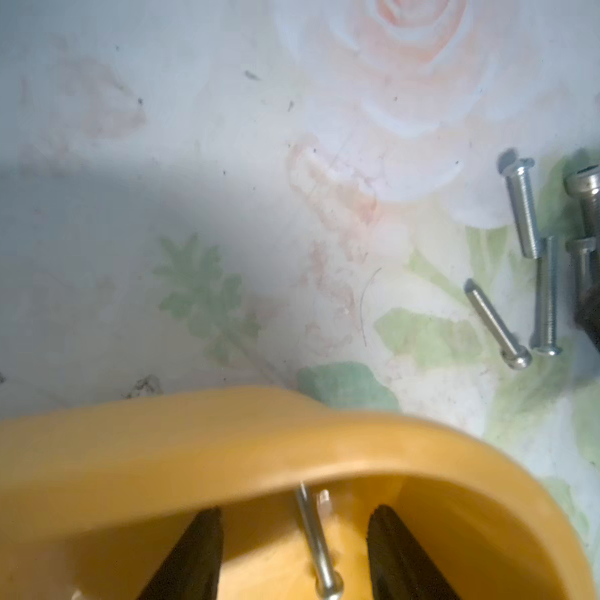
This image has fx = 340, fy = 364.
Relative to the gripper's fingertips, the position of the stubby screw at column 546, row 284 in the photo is higher.
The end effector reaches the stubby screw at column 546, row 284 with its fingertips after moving 10 cm to the right, 4 cm up and 6 cm forward.
